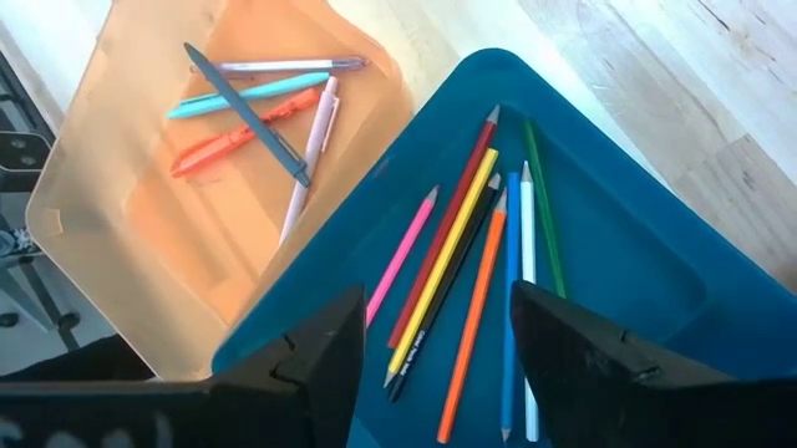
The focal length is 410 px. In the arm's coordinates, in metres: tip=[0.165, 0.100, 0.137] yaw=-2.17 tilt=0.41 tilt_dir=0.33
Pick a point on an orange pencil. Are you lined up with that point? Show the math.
Orange pencil: pixel (499, 213)
Where the gripper would land: (495, 231)
Error right in the picture ≈ 0.002 m
Error up in the picture ≈ 0.011 m
Picture right, in the arm's axes = (cos(yaw), sin(yaw)) = (cos(-2.17), sin(-2.17)) = (-0.564, -0.826)
Picture up, in the arm's axes = (-sin(yaw), cos(yaw)) = (0.826, -0.564)
Move = error right · picture right + error up · picture up = 0.002 · (-0.564, -0.826) + 0.011 · (0.826, -0.564) = (0.008, -0.008) m
New position = tip + move = (0.165, 0.100) + (0.008, -0.008) = (0.173, 0.092) m
Distance to move = √(0.008² + (-0.008)²) = 0.011 m
Lined up (within 0.02 m)? 0.011 < 0.02, so yes
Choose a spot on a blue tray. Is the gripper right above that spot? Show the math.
Blue tray: pixel (656, 273)
Where the gripper would land: (495, 231)
Error right in the picture ≈ 0.090 m
Error up in the picture ≈ -0.021 m
Picture right, in the arm's axes = (cos(yaw), sin(yaw)) = (cos(-2.17), sin(-2.17)) = (-0.564, -0.826)
Picture up, in the arm's axes = (-sin(yaw), cos(yaw)) = (0.826, -0.564)
Move = error right · picture right + error up · picture up = 0.090 · (-0.564, -0.826) + (-0.021) · (0.826, -0.564) = (-0.068, -0.062) m
New position = tip + move = (0.165, 0.100) + (-0.068, -0.062) = (0.097, 0.038) m
Distance to move = √((-0.068)² + (-0.062)²) = 0.092 m
Lined up (within 0.02 m)? 0.092 ≥ 0.02, so no
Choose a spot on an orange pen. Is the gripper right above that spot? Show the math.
Orange pen: pixel (203, 153)
Where the gripper would land: (495, 231)
Error right in the picture ≈ -0.226 m
Error up in the picture ≈ 0.050 m
Picture right, in the arm's axes = (cos(yaw), sin(yaw)) = (cos(-2.17), sin(-2.17)) = (-0.564, -0.826)
Picture up, in the arm's axes = (-sin(yaw), cos(yaw)) = (0.826, -0.564)
Move = error right · picture right + error up · picture up = -0.226 · (-0.564, -0.826) + 0.050 · (0.826, -0.564) = (0.169, 0.158) m
New position = tip + move = (0.165, 0.100) + (0.169, 0.158) = (0.334, 0.258) m
Distance to move = √(0.169² + 0.158²) = 0.231 m
Lined up (within 0.02 m)? 0.231 ≥ 0.02, so no
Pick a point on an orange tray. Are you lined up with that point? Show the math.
Orange tray: pixel (158, 240)
Where the gripper would land: (495, 231)
Error right in the picture ≈ -0.281 m
Error up in the picture ≈ -0.023 m
Picture right, in the arm's axes = (cos(yaw), sin(yaw)) = (cos(-2.17), sin(-2.17)) = (-0.564, -0.826)
Picture up, in the arm's axes = (-sin(yaw), cos(yaw)) = (0.826, -0.564)
Move = error right · picture right + error up · picture up = -0.281 · (-0.564, -0.826) + (-0.023) · (0.826, -0.564) = (0.139, 0.245) m
New position = tip + move = (0.165, 0.100) + (0.139, 0.245) = (0.304, 0.345) m
Distance to move = √(0.139² + 0.245²) = 0.282 m
Lined up (within 0.02 m)? 0.282 ≥ 0.02, so no
